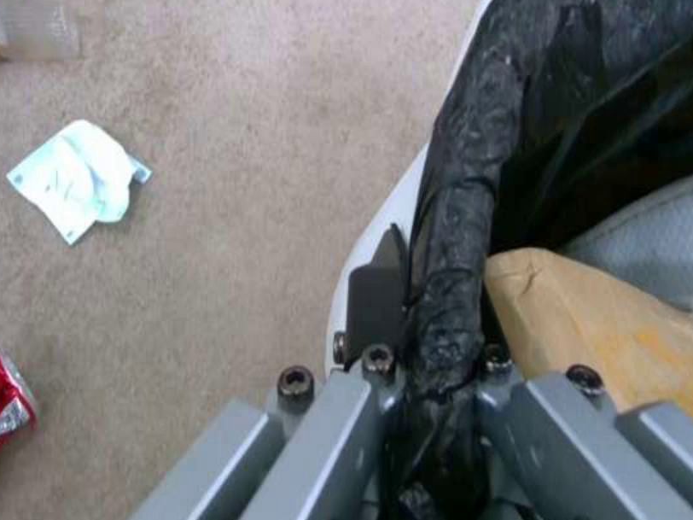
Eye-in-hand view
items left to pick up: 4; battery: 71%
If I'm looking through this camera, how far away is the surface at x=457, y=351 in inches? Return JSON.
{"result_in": 3.8}

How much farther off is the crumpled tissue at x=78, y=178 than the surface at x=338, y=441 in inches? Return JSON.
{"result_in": 15.2}

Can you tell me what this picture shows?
A gripper is over the rim of a bin lined with a black plastic bag and holding a brown paper item, while a few pieces of litter lie on the beige carpet nearby.

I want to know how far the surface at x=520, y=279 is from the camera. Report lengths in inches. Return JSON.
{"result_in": 4.9}

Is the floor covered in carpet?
Yes, it is.

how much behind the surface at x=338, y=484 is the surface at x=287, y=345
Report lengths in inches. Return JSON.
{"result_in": 15.2}

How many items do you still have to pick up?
I have 4 items left to pick up.

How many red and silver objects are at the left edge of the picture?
Just one.

